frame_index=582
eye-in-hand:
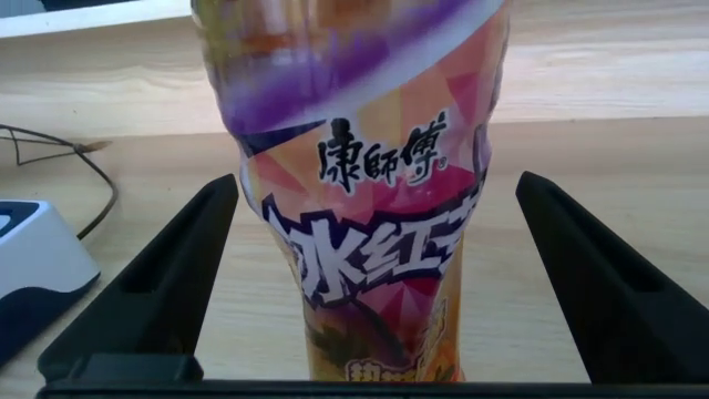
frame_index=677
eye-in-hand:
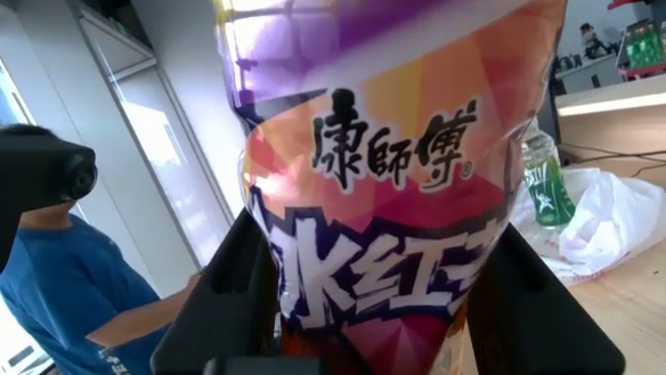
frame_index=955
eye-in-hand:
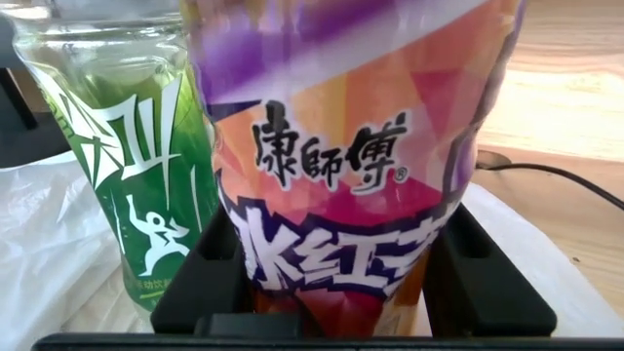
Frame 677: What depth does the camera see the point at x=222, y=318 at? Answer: The distance from the camera to the point at x=222, y=318 is 7.4 cm.
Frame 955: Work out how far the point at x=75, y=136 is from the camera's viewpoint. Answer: The distance from the camera to the point at x=75, y=136 comes out to 13.3 cm.
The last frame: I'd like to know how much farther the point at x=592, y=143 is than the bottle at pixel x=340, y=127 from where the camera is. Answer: Relative to the camera, the point at x=592, y=143 is deeper than the bottle at pixel x=340, y=127 by 28.7 cm.
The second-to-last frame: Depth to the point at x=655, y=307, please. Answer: The depth at the point at x=655, y=307 is 43.1 cm.
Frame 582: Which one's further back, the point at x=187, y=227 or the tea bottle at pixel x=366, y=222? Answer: As for the point at x=187, y=227 and the tea bottle at pixel x=366, y=222, the farther away is the point at x=187, y=227.
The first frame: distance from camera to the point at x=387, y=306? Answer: The picture puts the point at x=387, y=306 at a depth of 8.2 cm.
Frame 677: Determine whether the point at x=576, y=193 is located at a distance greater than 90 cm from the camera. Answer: no
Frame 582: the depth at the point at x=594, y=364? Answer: Relative to the camera, the point at x=594, y=364 sits at a depth of 8.4 cm.
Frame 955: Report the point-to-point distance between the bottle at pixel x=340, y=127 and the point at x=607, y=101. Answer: Straight-line distance, the bottle at pixel x=340, y=127 to the point at x=607, y=101: 40.1 cm.
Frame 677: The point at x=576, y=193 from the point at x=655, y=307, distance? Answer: From the point at x=576, y=193 to the point at x=655, y=307 it is 28.5 cm.
